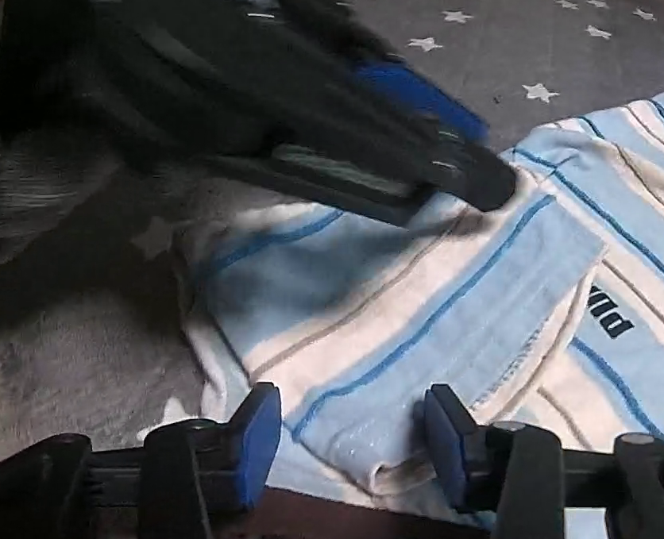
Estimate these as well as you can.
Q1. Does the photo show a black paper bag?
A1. No.

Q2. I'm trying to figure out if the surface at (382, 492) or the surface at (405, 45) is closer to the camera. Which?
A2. The surface at (382, 492).

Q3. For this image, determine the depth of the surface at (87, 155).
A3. Around 5.2in.

